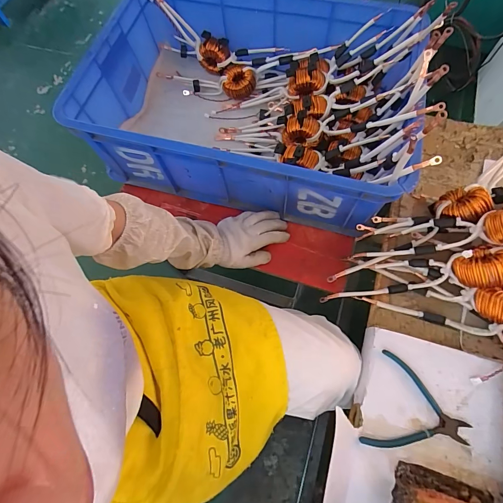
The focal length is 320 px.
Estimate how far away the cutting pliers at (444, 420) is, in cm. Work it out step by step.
Edge pixels: (358, 440), (466, 441)
True size across the line of sight ≈ 15.1 cm
Apparent size = √((466 − 358)² + (441 − 440)²) = 108 px
Distance = focal length × true size / apparent size = 320 × 15.1 / 108 = 44.7 cm
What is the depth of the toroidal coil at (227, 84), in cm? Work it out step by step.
Edge pixels: (159, 76), (256, 76)
True size across the line of sight ≈ 23.7 cm
Apparent size = 256 − 159 = 97 px
Distance = focal length × true size / apparent size = 320 × 23.7 / 97 = 78.2 cm
